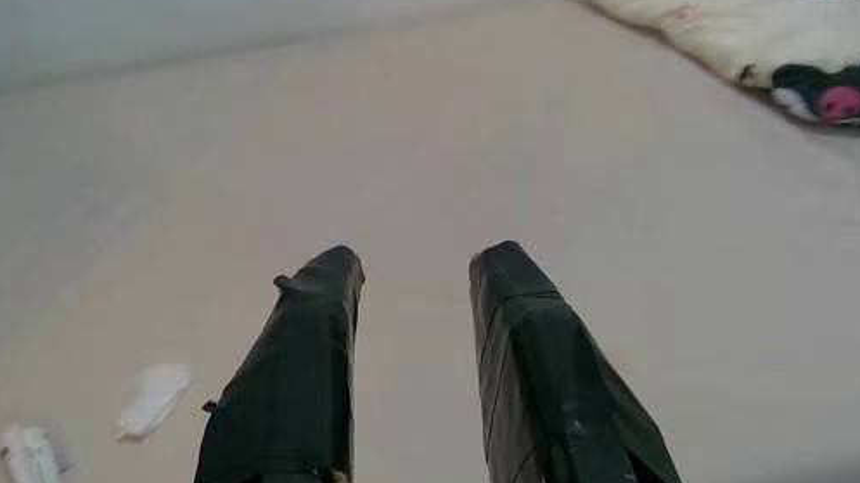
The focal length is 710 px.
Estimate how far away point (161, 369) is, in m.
0.586
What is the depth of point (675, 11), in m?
0.912
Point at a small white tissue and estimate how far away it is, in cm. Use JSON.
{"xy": [163, 379], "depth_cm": 57.7}
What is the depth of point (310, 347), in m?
0.074
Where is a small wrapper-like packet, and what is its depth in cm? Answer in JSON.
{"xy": [28, 456], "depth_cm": 52.4}
